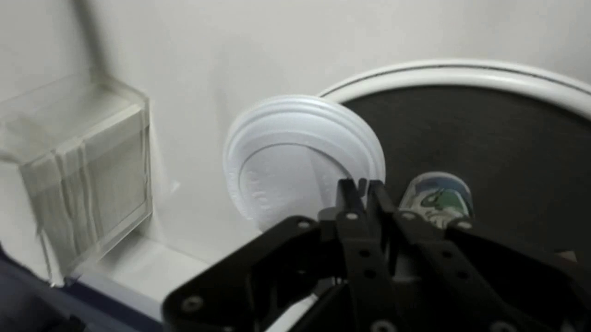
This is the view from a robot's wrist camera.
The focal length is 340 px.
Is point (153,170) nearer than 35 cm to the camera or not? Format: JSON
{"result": false}
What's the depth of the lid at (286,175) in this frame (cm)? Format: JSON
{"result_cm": 18.2}
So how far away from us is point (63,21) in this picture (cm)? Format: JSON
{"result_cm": 45.3}
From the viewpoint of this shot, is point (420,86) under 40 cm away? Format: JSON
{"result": true}
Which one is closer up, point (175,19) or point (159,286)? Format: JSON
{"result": "point (175,19)"}
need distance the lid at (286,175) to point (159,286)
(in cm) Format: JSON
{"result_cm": 52.9}
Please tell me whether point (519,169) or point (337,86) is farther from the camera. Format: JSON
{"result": "point (337,86)"}
